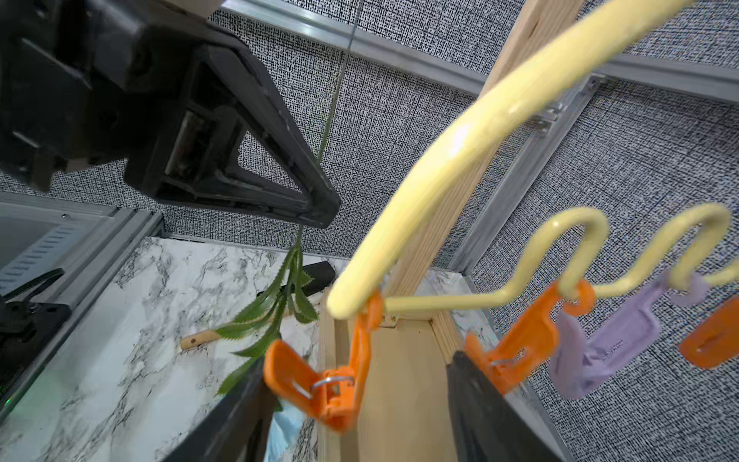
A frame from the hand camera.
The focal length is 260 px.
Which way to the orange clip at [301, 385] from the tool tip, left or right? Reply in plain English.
The lateral correction needed for the orange clip at [301, 385] is to the left.
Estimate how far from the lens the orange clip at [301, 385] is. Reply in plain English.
Seen from the camera, the orange clip at [301, 385] lies at a depth of 9.3 cm.
